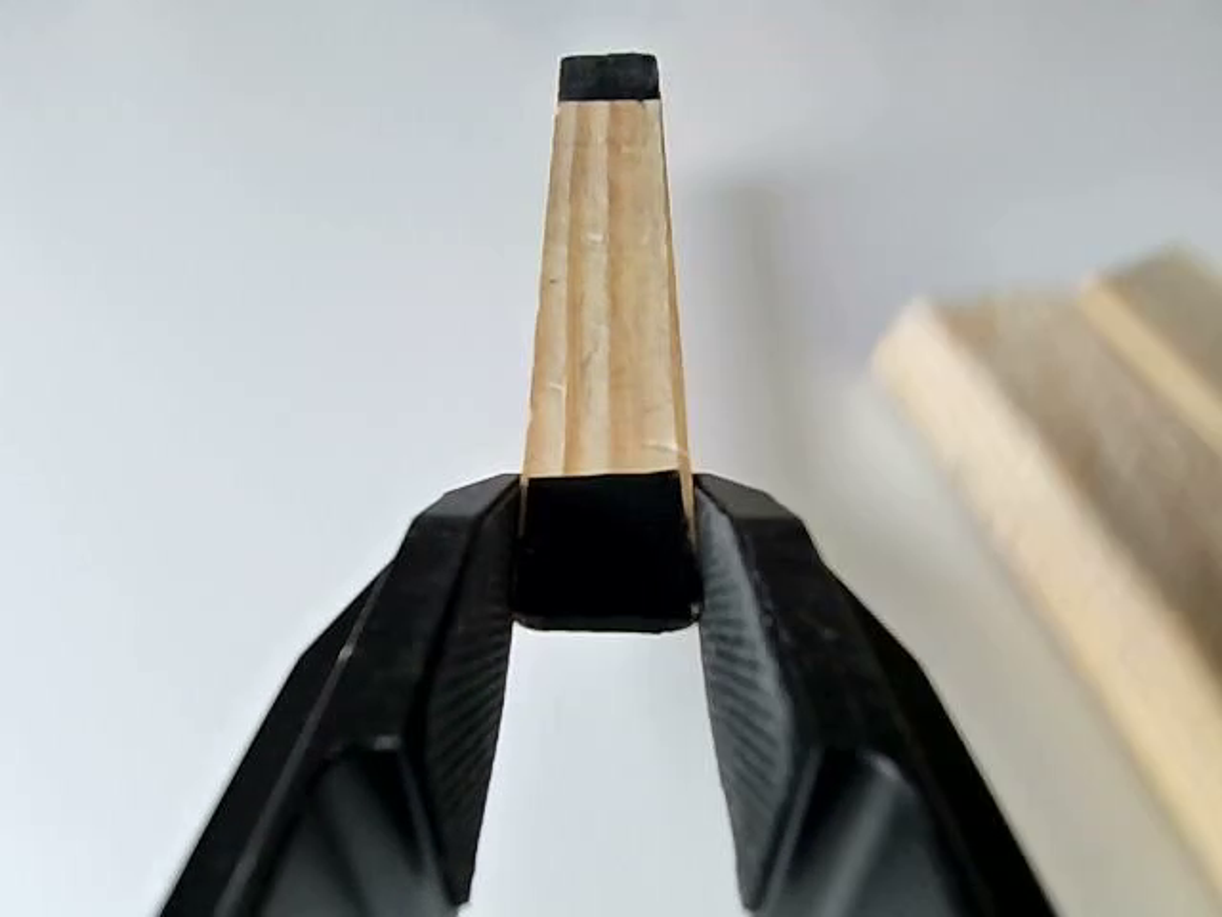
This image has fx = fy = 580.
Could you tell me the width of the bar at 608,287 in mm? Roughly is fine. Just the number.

28

